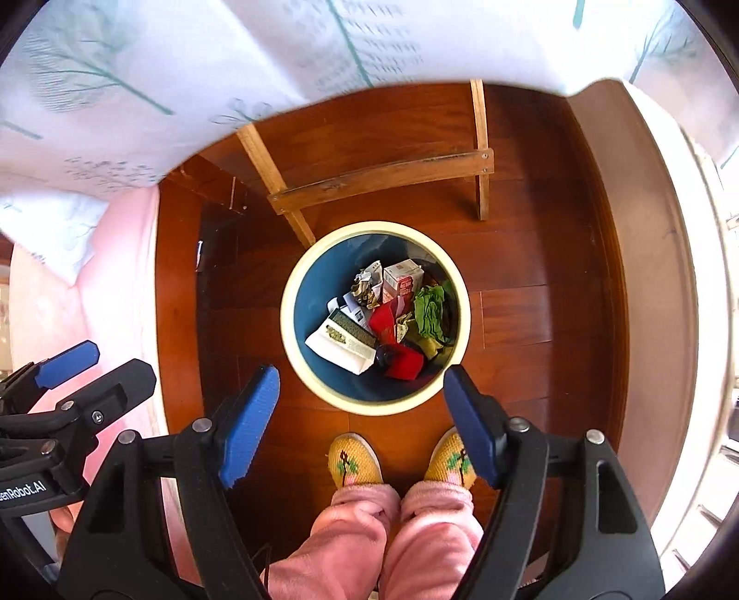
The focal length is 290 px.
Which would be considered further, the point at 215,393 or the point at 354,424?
the point at 215,393

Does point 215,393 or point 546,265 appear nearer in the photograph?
point 546,265

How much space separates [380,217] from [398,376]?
343 millimetres

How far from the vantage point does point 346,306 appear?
1.613 ft

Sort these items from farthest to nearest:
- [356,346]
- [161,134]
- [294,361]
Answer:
[356,346] > [294,361] > [161,134]

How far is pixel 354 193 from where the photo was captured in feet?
1.618

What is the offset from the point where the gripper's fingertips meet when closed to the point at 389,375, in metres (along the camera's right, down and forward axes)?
(0.045, 0.107, 0.332)

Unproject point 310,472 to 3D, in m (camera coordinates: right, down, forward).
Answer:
(-0.133, 0.472, 0.618)

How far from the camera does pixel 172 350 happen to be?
1.523ft

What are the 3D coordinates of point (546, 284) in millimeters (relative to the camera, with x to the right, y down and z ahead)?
(386, -11, 508)

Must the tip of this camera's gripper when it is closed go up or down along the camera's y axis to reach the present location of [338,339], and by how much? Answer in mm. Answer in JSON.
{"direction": "down", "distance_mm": 37}

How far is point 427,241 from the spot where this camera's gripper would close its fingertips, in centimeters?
25.1

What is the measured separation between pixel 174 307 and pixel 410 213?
0.531 m

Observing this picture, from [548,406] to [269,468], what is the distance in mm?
727

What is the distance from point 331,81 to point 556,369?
2.090 feet

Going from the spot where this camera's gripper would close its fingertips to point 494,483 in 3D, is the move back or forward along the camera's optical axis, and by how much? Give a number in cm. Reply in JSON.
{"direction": "back", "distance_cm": 6.9}

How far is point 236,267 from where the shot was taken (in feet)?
2.309

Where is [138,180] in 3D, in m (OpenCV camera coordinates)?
(-0.173, -0.084, 0.159)

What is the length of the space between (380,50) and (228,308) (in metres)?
0.729

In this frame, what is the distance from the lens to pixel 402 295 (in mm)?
440

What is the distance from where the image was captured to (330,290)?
0.458 meters

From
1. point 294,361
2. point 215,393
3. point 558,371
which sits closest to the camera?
point 294,361

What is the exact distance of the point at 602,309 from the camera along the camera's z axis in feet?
1.519

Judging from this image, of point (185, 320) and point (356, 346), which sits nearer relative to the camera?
point (356, 346)

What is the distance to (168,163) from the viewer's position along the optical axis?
153mm

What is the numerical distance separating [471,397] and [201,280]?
820 millimetres

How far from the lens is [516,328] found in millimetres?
522
